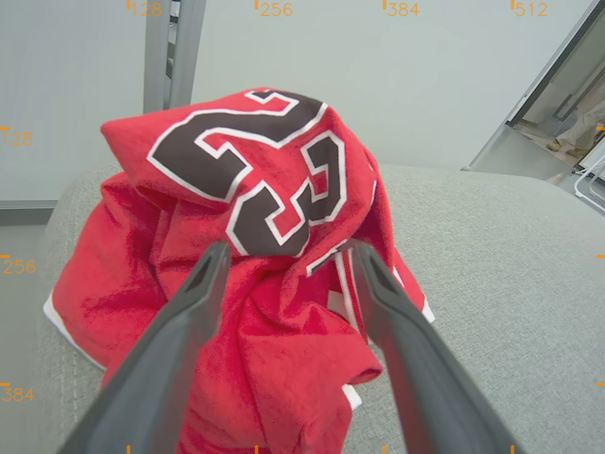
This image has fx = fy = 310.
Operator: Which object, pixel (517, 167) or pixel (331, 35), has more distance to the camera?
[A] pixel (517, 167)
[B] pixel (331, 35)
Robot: [A]
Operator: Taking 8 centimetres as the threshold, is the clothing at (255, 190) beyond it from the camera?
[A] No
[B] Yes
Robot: [B]
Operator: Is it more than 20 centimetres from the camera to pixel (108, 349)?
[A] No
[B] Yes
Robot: [A]
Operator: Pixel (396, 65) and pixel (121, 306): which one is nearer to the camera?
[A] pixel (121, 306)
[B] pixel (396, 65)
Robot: [A]
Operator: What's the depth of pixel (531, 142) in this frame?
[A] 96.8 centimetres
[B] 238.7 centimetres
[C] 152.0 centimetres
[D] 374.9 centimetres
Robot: [D]
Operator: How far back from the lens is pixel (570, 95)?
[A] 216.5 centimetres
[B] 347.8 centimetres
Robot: [B]
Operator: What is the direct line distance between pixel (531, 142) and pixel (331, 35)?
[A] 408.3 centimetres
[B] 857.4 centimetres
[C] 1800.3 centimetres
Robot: [A]
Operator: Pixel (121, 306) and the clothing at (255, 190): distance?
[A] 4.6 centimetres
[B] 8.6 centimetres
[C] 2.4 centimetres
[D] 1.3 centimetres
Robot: [B]
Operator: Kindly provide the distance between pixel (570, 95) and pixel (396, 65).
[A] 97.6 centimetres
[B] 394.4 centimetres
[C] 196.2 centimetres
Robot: [B]
